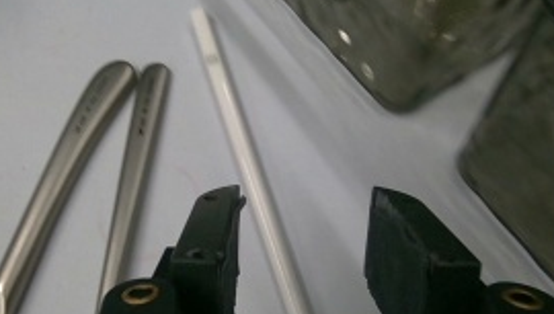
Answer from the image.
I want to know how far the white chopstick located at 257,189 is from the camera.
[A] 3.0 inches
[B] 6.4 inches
[B] 6.4 inches
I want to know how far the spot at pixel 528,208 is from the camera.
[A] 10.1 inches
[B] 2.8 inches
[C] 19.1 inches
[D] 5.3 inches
[D] 5.3 inches
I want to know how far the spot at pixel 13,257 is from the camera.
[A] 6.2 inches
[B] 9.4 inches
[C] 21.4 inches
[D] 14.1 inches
[A] 6.2 inches
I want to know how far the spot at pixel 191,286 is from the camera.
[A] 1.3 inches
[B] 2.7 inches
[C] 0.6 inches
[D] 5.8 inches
[B] 2.7 inches
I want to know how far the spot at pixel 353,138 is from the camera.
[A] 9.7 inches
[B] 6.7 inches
[B] 6.7 inches
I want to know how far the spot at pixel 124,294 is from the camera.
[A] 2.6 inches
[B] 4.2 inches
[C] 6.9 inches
[A] 2.6 inches
